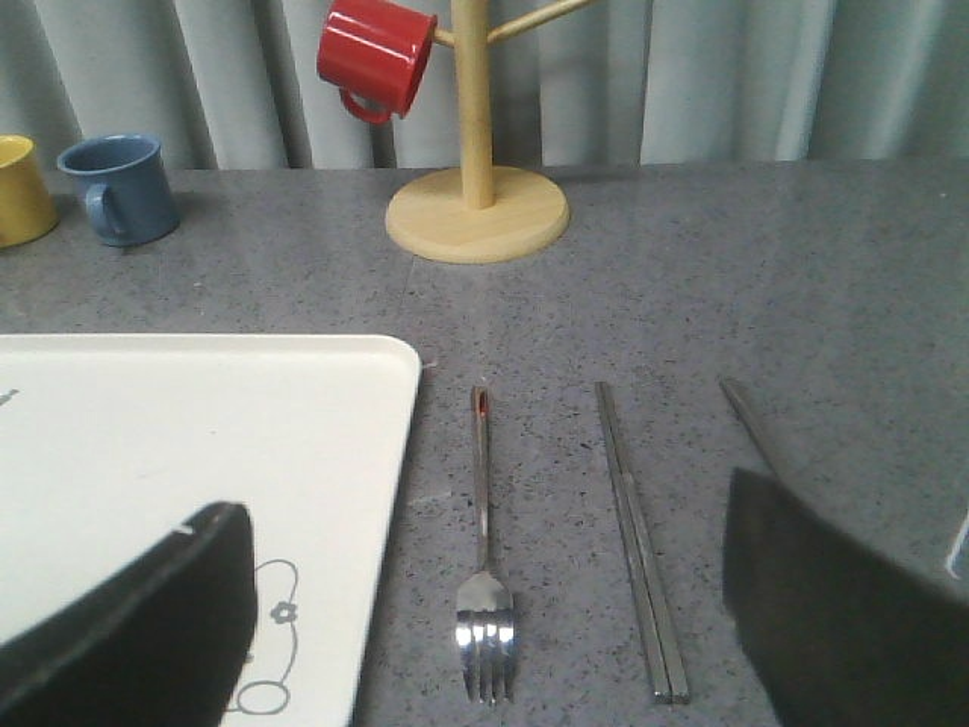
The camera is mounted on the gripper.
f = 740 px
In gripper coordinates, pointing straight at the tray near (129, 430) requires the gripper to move down.
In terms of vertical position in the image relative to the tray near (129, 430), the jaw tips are further down.
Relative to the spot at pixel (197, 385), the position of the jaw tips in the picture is lower.
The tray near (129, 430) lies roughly 36.7 cm from the fingertips.
